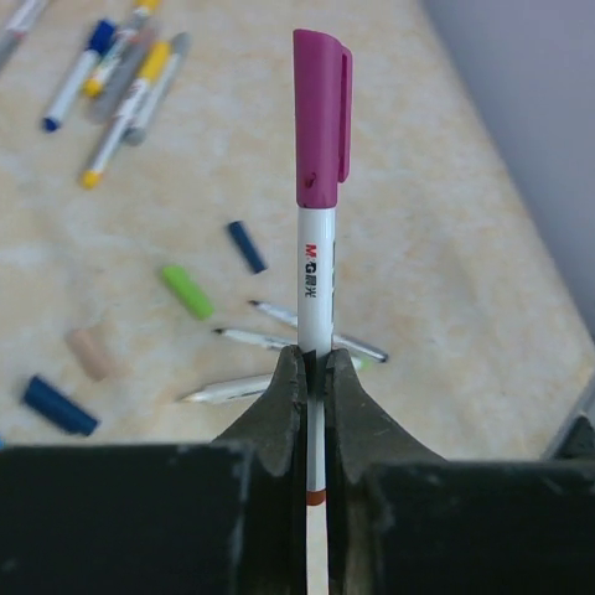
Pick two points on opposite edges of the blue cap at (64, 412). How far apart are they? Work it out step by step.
Actual size ≈ 3.9 cm
Opposite edges: (27, 386), (91, 432)
Size in the image = √((91 - 27)² + (432 - 386)²) = 79 px
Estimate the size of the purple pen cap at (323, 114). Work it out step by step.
Actual size ≈ 4.1 cm
Opposite edges: (321, 33), (326, 208)
Size in the image = √((326 - 321)² + (208 - 33)²) = 175 px
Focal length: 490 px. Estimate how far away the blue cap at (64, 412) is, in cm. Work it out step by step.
Distance = focal length × actual size / size in the image = 490 × 3.9 / 79 = 24.2 cm
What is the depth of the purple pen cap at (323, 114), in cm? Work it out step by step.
Distance = focal length × actual size / size in the image = 490 × 4.1 / 175 = 11.5 cm
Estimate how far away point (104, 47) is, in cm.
33.6
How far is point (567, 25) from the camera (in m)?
0.66
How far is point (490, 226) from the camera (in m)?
0.64
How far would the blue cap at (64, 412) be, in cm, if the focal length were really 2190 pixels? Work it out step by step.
Distance = focal length × actual size / size in the image = 2190 × 3.9 / 79 = 108.1 cm
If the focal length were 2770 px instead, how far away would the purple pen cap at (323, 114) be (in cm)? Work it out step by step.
Distance = focal length × actual size / size in the image = 2770 × 4.1 / 175 = 64.9 cm
